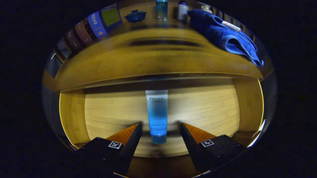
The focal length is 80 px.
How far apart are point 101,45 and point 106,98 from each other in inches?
5.83

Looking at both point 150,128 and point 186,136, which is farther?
point 150,128

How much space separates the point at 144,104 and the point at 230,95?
9.27 inches

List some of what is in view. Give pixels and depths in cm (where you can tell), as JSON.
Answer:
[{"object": "blue tube", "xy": [157, 116], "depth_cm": 13.1}, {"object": "small white bottle", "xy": [182, 11]}, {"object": "drawer floor", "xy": [210, 108], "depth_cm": 16.3}, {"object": "crumpled blue towel", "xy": [223, 37]}, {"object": "squat blue lidded bowl", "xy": [135, 16]}, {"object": "countertop", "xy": [148, 61]}]

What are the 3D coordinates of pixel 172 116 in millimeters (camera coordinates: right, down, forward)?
(24, 58, 163)

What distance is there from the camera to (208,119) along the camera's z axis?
0.514 ft

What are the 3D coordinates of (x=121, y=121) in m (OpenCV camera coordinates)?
(-0.090, 0.077, 0.162)

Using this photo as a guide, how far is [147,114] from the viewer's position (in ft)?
0.543

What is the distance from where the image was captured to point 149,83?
0.601 feet

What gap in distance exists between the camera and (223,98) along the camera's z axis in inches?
6.58

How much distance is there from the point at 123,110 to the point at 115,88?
69mm

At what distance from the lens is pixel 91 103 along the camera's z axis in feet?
0.572

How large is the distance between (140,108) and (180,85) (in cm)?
10.7

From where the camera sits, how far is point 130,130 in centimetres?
10.9

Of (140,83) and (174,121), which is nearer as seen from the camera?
(174,121)

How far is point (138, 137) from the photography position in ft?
0.382

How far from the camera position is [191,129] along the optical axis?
10.9 centimetres

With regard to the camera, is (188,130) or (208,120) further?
(208,120)
